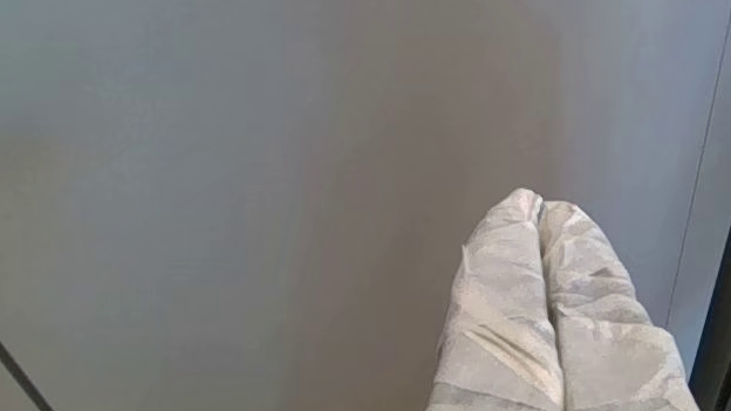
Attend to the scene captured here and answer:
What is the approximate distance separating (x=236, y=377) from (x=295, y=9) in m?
0.198

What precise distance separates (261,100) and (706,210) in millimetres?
428

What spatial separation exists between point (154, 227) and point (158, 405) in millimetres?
109

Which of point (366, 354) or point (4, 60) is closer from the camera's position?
point (4, 60)

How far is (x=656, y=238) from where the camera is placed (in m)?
0.582

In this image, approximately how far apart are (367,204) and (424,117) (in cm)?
5.3

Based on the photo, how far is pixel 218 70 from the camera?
0.315 m

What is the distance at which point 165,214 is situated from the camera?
0.338 metres

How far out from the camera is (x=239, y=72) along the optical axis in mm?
320

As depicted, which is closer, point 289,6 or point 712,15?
point 289,6

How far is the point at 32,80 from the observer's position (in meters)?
0.281

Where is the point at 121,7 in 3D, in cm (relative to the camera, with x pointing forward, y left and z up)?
(28.3, 8.2, 6.7)

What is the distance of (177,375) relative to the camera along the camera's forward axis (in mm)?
390

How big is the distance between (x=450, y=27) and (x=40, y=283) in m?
0.208

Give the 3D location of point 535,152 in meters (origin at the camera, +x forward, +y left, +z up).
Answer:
(0.447, -0.101, 0.031)

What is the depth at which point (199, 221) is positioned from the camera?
0.347 metres

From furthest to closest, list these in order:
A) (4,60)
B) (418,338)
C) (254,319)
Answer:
(418,338), (254,319), (4,60)

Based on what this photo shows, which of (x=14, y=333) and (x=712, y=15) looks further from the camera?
(x=712, y=15)

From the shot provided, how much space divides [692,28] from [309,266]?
28.0cm

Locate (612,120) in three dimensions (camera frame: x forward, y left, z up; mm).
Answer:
(470, -155, 54)

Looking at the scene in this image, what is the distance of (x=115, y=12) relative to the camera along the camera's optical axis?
0.283 metres

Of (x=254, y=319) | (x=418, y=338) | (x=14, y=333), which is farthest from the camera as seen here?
(x=418, y=338)

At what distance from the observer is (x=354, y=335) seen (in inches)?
17.58
